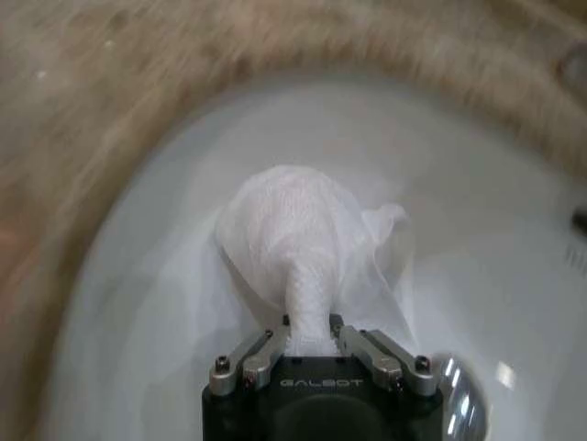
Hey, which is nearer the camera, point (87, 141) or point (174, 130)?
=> It looks like point (87, 141) is nearer.
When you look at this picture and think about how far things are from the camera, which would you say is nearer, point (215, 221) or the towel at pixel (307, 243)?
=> The towel at pixel (307, 243) is in front.
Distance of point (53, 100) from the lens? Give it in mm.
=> Roughly 134 mm from the viewpoint.
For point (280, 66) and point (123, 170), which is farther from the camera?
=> Point (280, 66) is further.
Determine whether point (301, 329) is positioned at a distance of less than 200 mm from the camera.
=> yes
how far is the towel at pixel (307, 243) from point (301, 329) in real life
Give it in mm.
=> That's roughly 43 mm.
